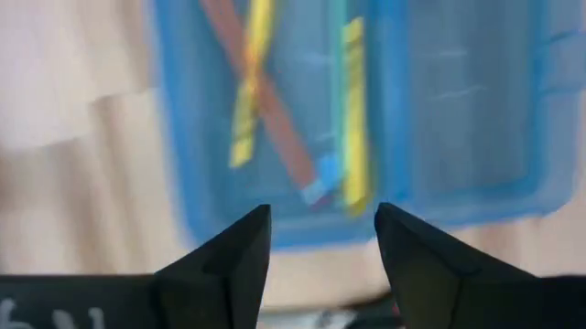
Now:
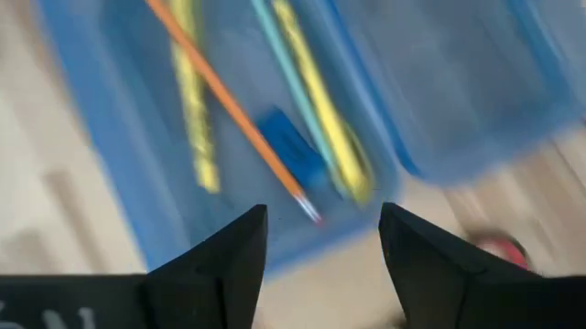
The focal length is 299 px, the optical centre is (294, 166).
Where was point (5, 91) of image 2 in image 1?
[72, 2]
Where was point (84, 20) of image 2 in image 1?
out of view
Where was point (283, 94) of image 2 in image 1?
[326, 103]
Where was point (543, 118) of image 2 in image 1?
[516, 199]
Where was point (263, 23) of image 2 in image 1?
[332, 32]
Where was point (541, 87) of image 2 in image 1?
[526, 174]
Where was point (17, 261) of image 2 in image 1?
[51, 163]
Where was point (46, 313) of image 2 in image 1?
on the gripper
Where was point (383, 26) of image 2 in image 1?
[430, 76]
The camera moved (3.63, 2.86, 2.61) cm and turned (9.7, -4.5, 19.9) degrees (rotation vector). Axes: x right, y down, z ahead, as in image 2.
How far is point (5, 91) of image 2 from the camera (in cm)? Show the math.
Match in image 1: (72, 2)
Lens distortion: small
Without the rotation = (72, 2) rotated by (-9.7, 4.5, -19.9) degrees = (87, 139)
Disparity in x = 87 − 5 = 82 px
Pixels from centre = 87 − 294 = -207 px
Depth = (focal length × move right − pixels from centre × move ahead) ÷ disparity = (299 × 3.63 − (-207) × 2.61) ÷ 82 = (1085.37 − (-540.27)) ÷ 82 = 1625.64 ÷ 82 = 19.8 cm
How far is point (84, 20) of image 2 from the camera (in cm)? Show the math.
Match in image 1: out of view, so can't triangulate
Depth by eye ≈ 19.1 cm
